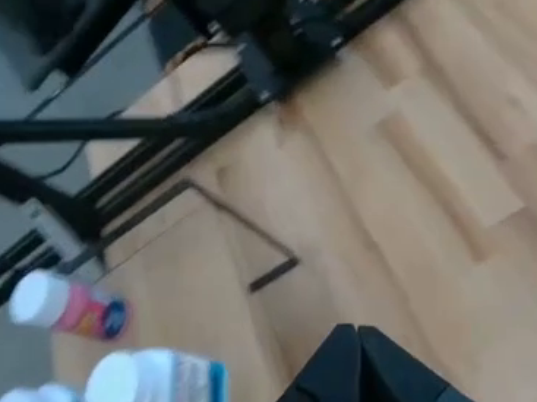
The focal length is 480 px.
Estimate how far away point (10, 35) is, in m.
0.83
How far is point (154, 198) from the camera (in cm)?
65.4
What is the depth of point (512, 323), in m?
0.40
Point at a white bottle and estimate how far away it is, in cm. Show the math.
Position in the image: (158, 388)
Edge pixels: (85, 393), (227, 393)
Apparent size = 227 - 85 = 142 px
Actual size ≈ 8.7 cm
Depth = focal length · actual size / apparent size = 480 · 8.7 / 142 = 29.4 cm
